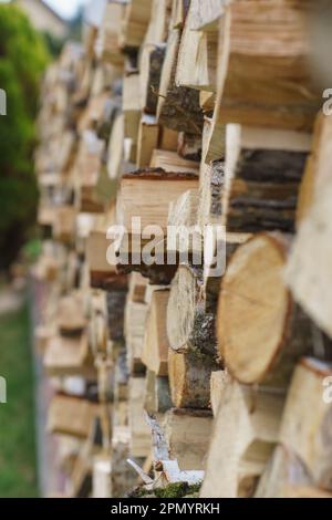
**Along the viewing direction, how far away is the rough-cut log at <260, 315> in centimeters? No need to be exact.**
About 83 centimeters.

